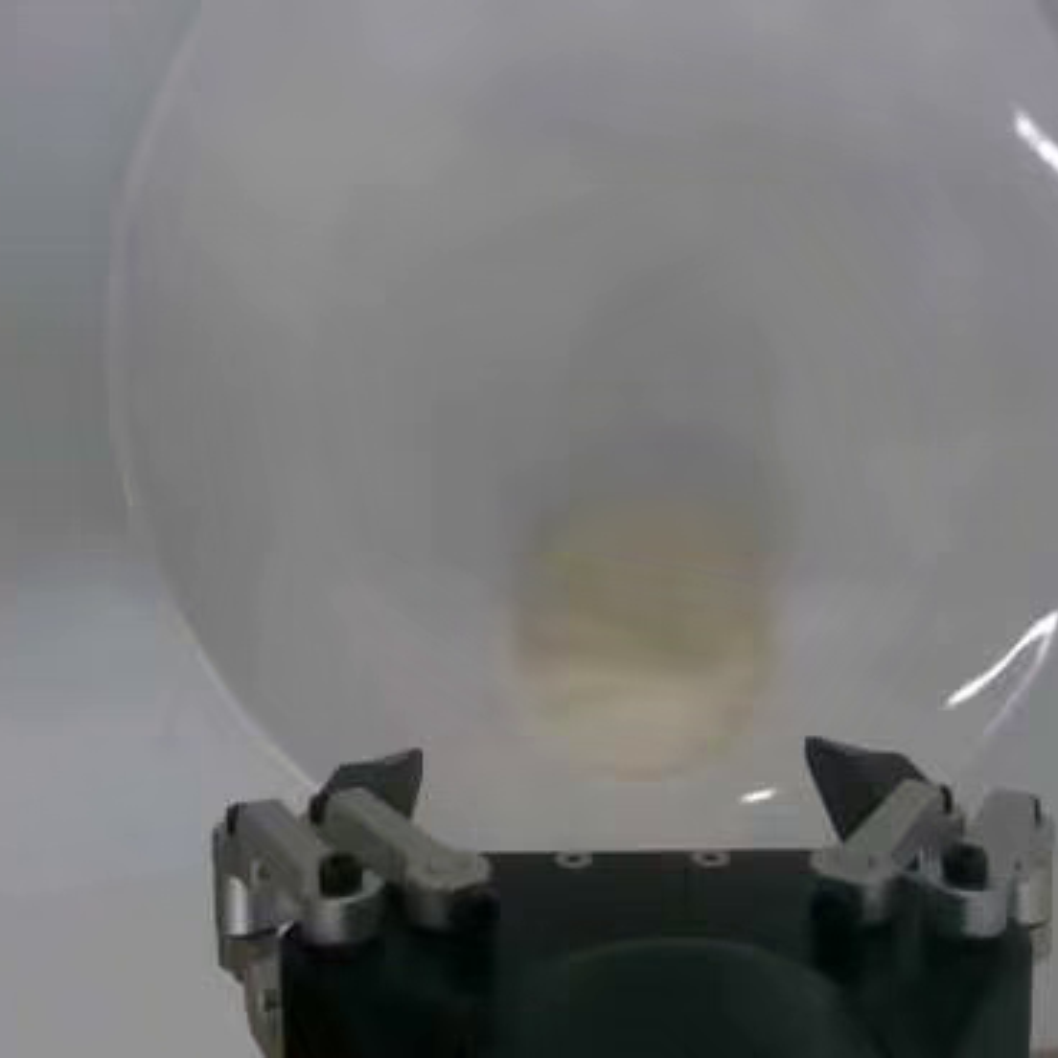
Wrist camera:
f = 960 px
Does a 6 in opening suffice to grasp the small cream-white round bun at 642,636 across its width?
Yes
